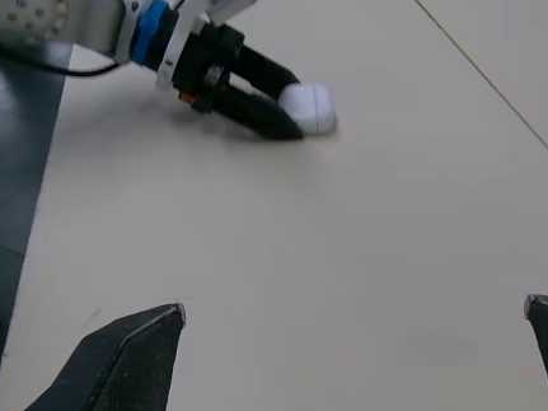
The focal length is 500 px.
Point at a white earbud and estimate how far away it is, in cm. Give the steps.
Position in the image: (308, 102)
Edge pixels: (284, 109), (333, 109)
Size in the image = 333 - 284 = 49 px
True size ≈ 4.0 cm
Depth = focal length * true size / size in the image = 500 * 4.0 / 49 = 40.8 cm
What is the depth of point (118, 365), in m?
0.072
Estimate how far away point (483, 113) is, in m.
0.430
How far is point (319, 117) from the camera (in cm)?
39.3
